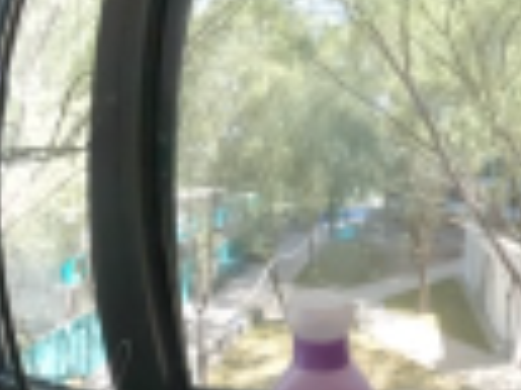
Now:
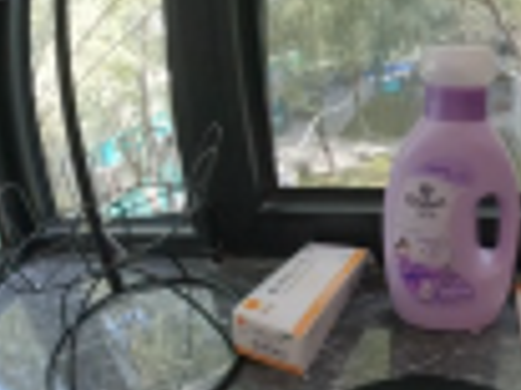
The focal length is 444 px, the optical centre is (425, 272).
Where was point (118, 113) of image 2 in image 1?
[54, 293]
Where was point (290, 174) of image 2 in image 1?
[199, 377]
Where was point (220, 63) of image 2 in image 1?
[130, 277]
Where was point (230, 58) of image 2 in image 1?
[138, 274]
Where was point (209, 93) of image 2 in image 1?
[123, 303]
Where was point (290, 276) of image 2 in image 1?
out of view
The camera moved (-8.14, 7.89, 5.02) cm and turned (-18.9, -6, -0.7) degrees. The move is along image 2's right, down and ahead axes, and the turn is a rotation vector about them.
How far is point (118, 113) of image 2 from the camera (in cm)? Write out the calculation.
Same point in image 1: (54, 293)
Lens distortion: too large to triangulate
Estimated depth ≈ 49.2 cm
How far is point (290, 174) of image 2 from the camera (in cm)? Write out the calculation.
Same point in image 1: (199, 377)
Lens distortion: too large to triangulate
Estimated depth ≈ 54.9 cm
